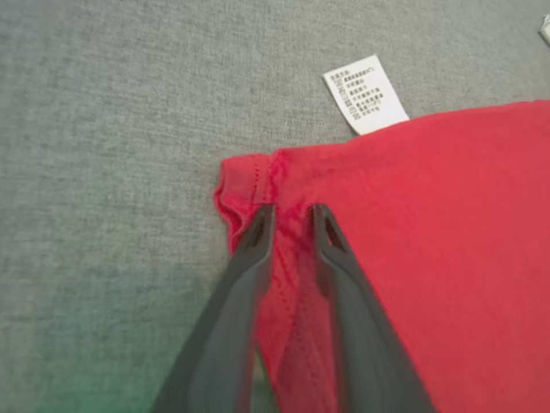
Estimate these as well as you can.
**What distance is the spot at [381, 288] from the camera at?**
9.7cm

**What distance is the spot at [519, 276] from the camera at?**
11.8cm

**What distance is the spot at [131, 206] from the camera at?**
7.9cm

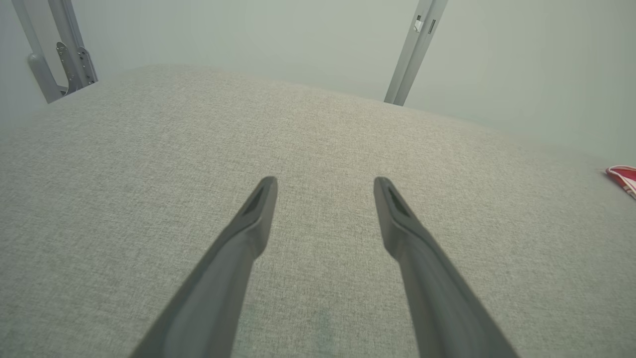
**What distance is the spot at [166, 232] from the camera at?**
17.0cm

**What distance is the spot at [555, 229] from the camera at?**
24.2cm

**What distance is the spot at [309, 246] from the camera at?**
18.2cm

